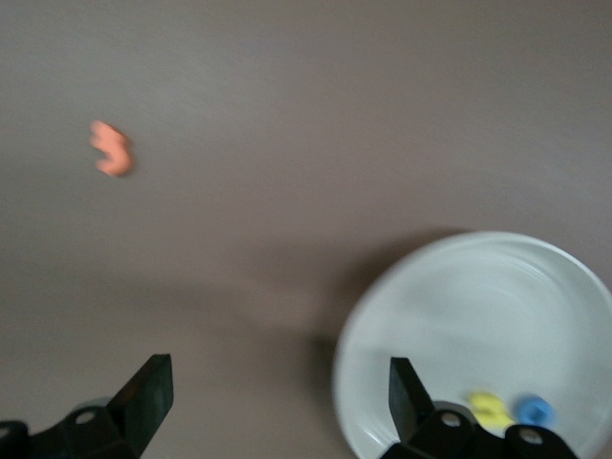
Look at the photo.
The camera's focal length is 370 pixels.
<question>does the beige plate seen at (x=459, y=316) exceed 48 centimeters in distance from the camera
(Y/N)</question>
<answer>N</answer>
<question>Could you estimate how far pixel (x=448, y=60) is from the camera? Tell me briefly.</question>
<answer>I'd estimate 23.9 centimeters.</answer>
<question>Depth estimate for pixel (x=59, y=172), please. Tell me briefly.</question>
<answer>Approximately 24.1 centimeters.</answer>
<question>Distance from camera to pixel (x=98, y=310): does it exceed 10 centimeters? (Y/N)</question>
<answer>Y</answer>
<question>Looking at this photo, what's the depth of pixel (x=578, y=365)? Tell me briefly.</question>
<answer>26.3 centimeters from the camera.</answer>
<question>Please report the distance between the lens and pixel (x=590, y=350). Tell me briefly.</question>
<answer>It's about 25.8 centimeters away.</answer>
<question>What's the straight distance from the beige plate seen at (x=459, y=316) over to pixel (x=98, y=310)? Tell me briefly.</question>
<answer>They're about 25.2 centimeters apart.</answer>
<question>the depth at pixel (x=196, y=109)? Tell me briefly.</question>
<answer>That's 23.8 centimeters.</answer>
